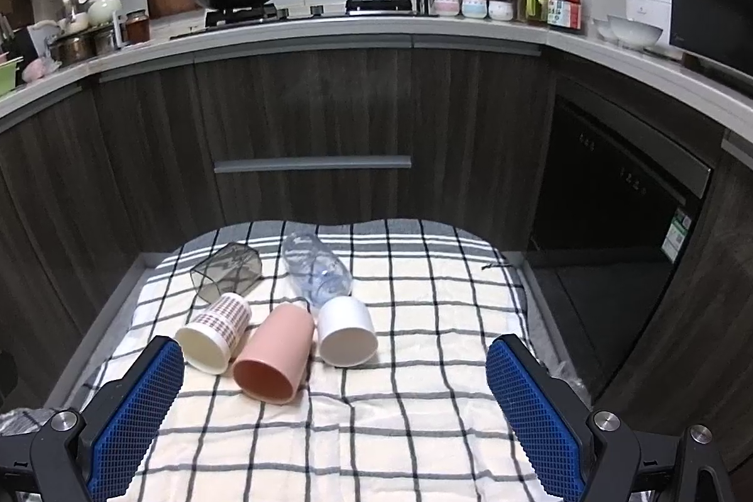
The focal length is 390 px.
Q1. The patterned cup at [216, 333] is the target. Which way does the checked cloth at [329, 478] have to move in the image to reach it, right or left? Answer in JSON.
A1. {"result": "left"}

Q2. Ignoring horizontal offset, is the checked cloth at [329, 478] down or up from the white cup at [346, 331] in the frame? Answer in JSON.
A2. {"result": "down"}

Q3. Would a person carrying the white cup at [346, 331] over to the patterned cup at [216, 333] have to move it toward the right or the left side of the photo? Answer in JSON.
A3. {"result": "left"}

Q4. Relative to the patterned cup at [216, 333], where is the pink cup at [274, 358] along the camera's left/right, up/down and forward/back axes? Use meters. Use signs: + is right and down and forward. Answer in JSON.
A4. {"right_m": 0.075, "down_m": 0.013, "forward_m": -0.042}

Q5. Based on the photo, is the white cup at [346, 331] too wide to grip with fingers that open to 0.03 meters? Answer in JSON.
A5. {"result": true}

